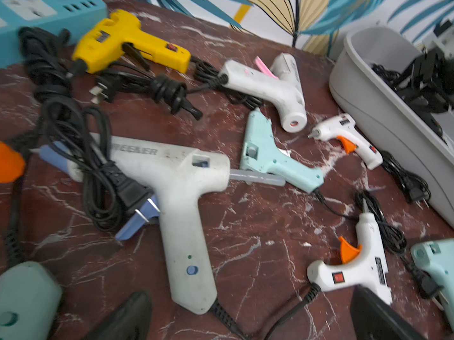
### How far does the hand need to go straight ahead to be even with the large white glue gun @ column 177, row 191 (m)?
That'd be 0.109 m.

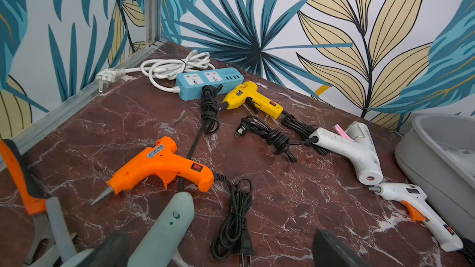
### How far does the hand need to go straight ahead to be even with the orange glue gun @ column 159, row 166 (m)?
That'd be 0.154 m.

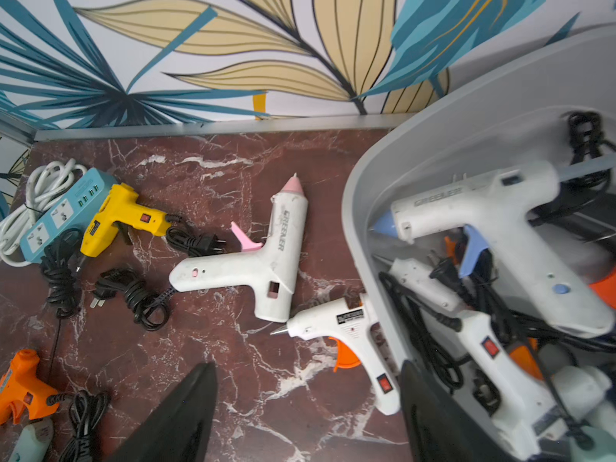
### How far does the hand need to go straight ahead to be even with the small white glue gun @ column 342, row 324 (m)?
That'd be 0.144 m.

